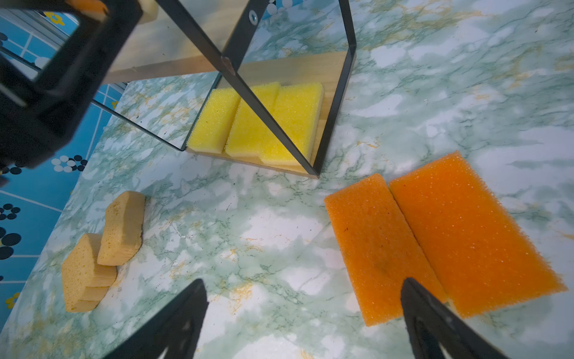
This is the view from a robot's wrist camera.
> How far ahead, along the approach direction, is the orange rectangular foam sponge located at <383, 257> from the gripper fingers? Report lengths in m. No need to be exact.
0.07 m.
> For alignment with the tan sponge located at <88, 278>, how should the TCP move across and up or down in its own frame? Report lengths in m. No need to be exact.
Left by 0.34 m and down by 0.19 m.
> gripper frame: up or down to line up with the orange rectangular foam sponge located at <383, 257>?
Down.
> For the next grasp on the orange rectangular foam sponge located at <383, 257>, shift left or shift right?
Right.
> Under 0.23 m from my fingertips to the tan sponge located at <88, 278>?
No.
